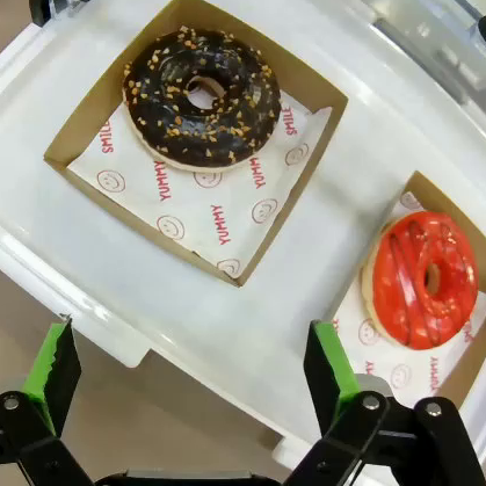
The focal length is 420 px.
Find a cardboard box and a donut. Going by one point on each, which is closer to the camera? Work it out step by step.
Cardboard box: at (188, 11), depth ≈ 24.8 cm
Donut: at (196, 138), depth ≈ 22.2 cm
Depths: 22.2 < 24.8
Answer: donut
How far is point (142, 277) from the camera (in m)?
0.243
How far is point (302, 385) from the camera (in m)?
0.244
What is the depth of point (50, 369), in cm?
10.9
